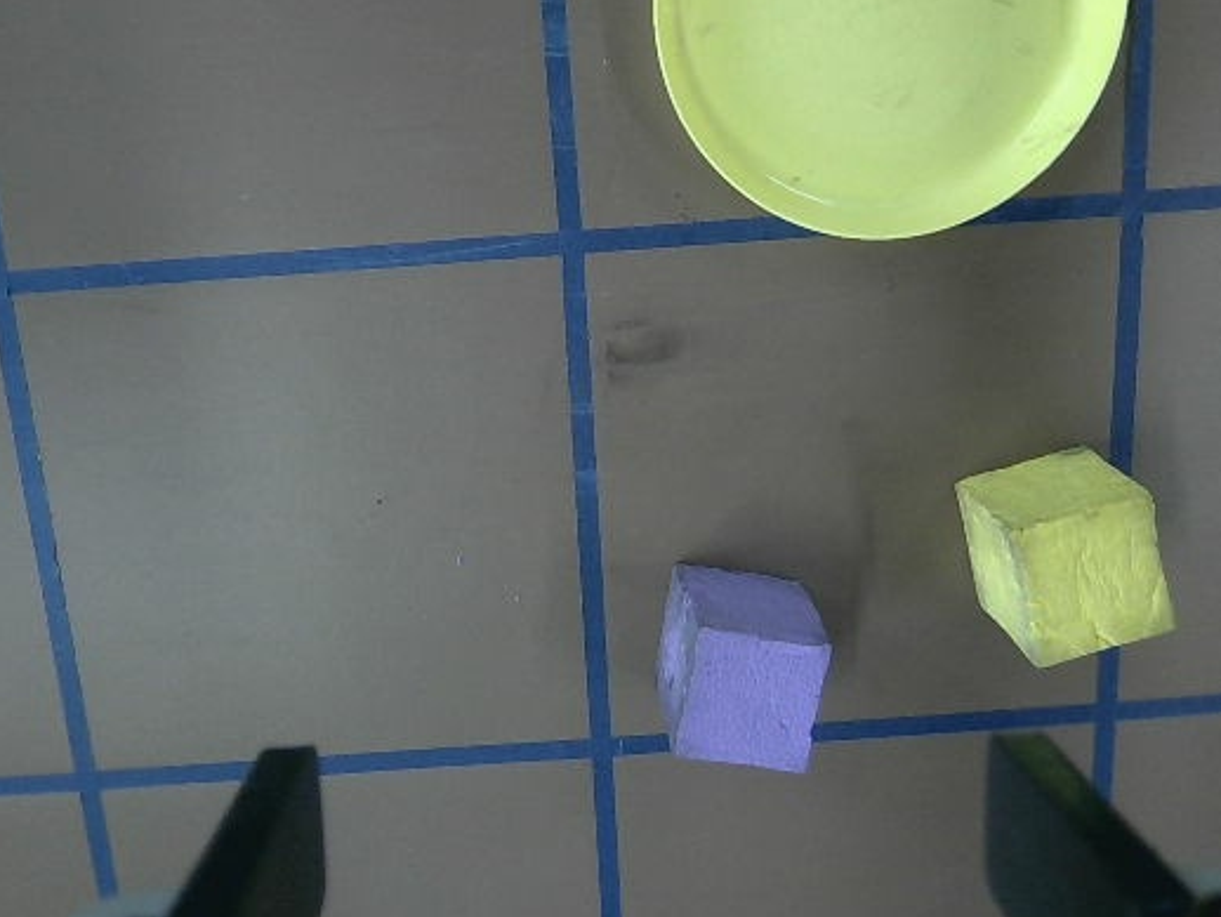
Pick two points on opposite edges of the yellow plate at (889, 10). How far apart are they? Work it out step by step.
Physical size: about 18.4 cm
Edges: (651, 16), (1125, 16)
Size in pixels = 1125 - 651 = 474 px
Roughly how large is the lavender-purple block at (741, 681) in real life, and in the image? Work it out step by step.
Physical size: about 8.3 cm
Edges: (731, 765), (755, 573)
Size in pixels = sqrt((755 - 731)^2 + (765 - 573)^2) = 193 px
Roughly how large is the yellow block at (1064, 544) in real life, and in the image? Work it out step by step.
Physical size: about 8.5 cm
Edges: (1042, 455), (1091, 654)
Size in pixels = sqrt((1091 - 1042)^2 + (654 - 455)^2) = 205 px
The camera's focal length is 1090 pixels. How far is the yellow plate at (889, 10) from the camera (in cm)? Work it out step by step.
Depth = focal length * physical size / size in pixels = 1090 * 18.4 / 474 = 42.3 cm
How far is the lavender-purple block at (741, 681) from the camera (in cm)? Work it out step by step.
Depth = focal length * physical size / size in pixels = 1090 * 8.3 / 193 = 46.9 cm
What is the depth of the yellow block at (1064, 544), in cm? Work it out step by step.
Depth = focal length * physical size / size in pixels = 1090 * 8.5 / 205 = 45.2 cm
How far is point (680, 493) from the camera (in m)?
0.482
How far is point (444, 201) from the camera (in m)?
0.452
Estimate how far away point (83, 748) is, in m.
0.507
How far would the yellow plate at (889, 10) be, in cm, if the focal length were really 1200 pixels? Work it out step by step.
Depth = focal length * physical size / size in pixels = 1200 * 18.4 / 474 = 46.6 cm
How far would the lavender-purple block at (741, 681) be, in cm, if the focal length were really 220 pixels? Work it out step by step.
Depth = focal length * physical size / size in pixels = 220 * 8.3 / 193 = 9.5 cm
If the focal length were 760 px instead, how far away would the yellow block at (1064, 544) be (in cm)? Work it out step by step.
Depth = focal length * physical size / size in pixels = 760 * 8.5 / 205 = 31.5 cm
